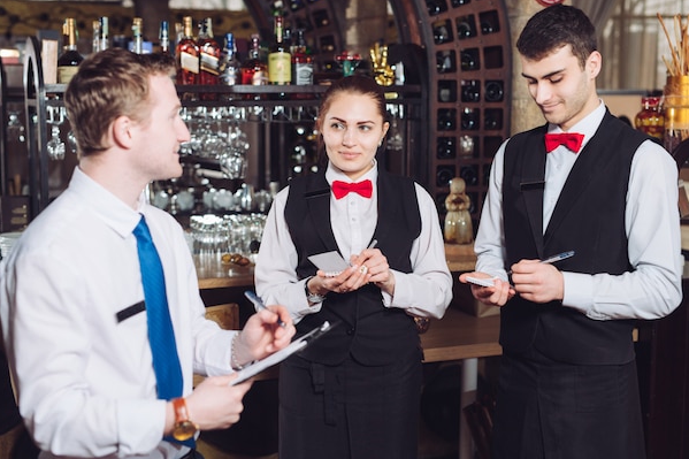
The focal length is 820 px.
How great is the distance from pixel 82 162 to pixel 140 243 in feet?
0.61

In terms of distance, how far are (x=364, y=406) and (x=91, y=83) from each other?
1255 mm

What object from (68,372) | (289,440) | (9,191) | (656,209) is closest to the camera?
(68,372)

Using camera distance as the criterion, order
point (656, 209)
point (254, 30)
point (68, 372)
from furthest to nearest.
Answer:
point (254, 30) > point (656, 209) > point (68, 372)

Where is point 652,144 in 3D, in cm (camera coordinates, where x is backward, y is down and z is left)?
(-207, -21, -78)

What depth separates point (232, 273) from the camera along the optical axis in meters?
3.26

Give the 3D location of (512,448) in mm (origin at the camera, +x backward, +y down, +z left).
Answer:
(-2233, 592, -455)

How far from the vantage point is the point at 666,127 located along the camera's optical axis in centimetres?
346

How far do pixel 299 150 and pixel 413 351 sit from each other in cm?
309

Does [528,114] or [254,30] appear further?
[254,30]

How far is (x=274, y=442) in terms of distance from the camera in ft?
11.2

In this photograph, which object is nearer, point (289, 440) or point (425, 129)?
point (289, 440)

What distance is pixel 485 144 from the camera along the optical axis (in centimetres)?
409

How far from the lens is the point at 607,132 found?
2118mm

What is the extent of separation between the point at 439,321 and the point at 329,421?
1261 mm

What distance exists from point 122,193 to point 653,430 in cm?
222

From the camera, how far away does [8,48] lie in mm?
8818

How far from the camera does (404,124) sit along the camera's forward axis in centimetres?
417

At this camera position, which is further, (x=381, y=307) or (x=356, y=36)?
(x=356, y=36)

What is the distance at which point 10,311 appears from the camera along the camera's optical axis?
55.7 inches

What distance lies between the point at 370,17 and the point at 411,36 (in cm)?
273

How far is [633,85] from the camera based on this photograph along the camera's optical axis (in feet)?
33.1

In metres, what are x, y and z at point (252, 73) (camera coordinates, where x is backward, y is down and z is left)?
(-3.71, -0.70, 0.41)
